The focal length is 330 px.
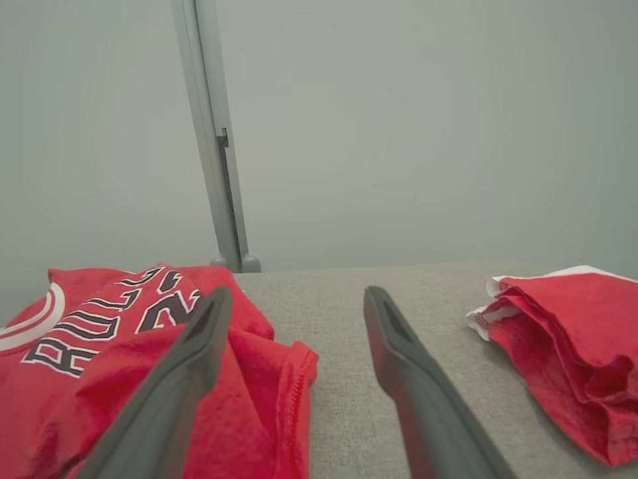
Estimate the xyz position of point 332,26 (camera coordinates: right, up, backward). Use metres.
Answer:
(0.021, 0.349, -0.565)

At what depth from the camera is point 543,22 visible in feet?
1.90

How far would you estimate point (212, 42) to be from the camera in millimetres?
561

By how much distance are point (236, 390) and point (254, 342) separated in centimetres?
3.3

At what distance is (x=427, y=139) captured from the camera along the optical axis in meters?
0.64

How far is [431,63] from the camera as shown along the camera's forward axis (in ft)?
1.94

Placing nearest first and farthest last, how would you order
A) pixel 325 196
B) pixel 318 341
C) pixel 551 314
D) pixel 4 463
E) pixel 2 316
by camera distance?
pixel 4 463
pixel 551 314
pixel 318 341
pixel 2 316
pixel 325 196

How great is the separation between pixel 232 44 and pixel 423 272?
48.6 centimetres

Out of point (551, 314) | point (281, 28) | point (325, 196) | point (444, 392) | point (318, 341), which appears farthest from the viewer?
point (325, 196)

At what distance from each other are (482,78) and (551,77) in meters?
0.12

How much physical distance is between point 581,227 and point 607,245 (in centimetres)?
8.0

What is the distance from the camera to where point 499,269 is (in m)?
0.39

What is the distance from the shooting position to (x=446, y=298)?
32.8 centimetres

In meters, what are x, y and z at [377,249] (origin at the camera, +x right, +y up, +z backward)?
(0.122, -0.022, -0.713)

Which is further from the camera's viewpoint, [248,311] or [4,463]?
[248,311]

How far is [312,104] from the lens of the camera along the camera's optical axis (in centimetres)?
60.4

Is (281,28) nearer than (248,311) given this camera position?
No

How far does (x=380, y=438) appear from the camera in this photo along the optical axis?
0.596 feet

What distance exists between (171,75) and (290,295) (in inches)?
18.78

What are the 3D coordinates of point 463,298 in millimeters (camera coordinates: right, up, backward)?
(140, -58, -327)

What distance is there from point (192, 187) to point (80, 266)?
1.063 ft

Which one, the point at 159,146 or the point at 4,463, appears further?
the point at 159,146

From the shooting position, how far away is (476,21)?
0.57m
